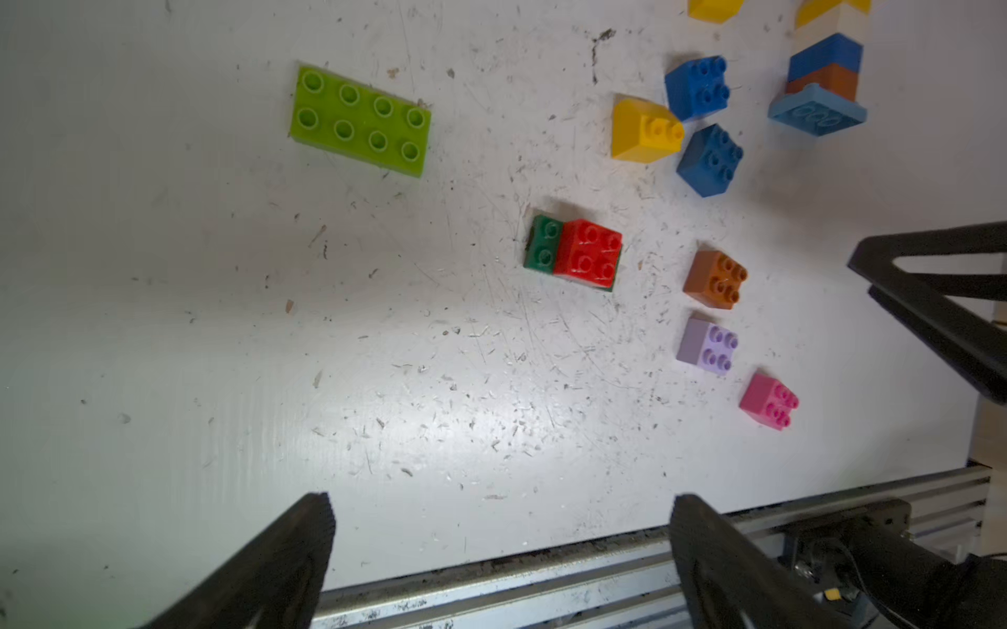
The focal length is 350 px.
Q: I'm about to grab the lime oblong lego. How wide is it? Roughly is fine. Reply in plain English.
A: Around 3cm across.
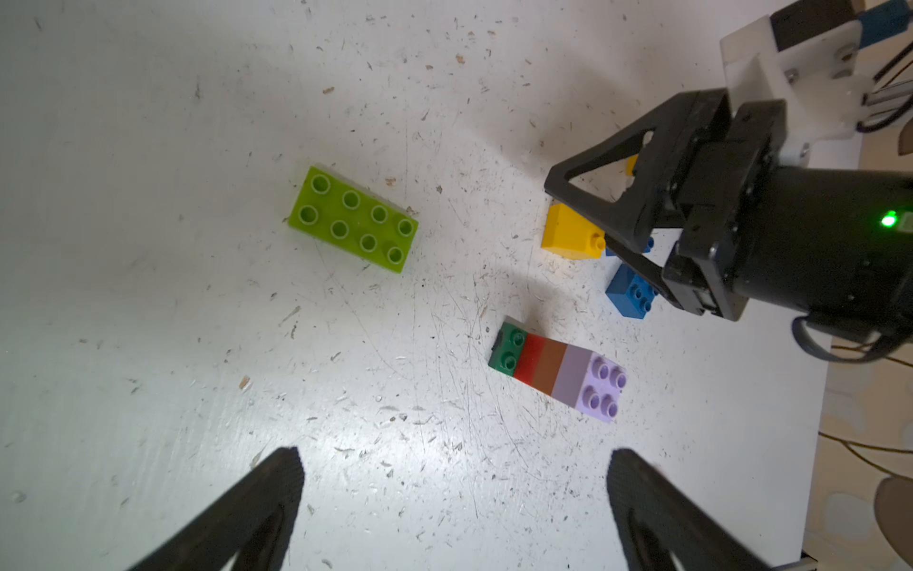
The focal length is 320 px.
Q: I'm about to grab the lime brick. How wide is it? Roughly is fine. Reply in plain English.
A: Around 3cm across.
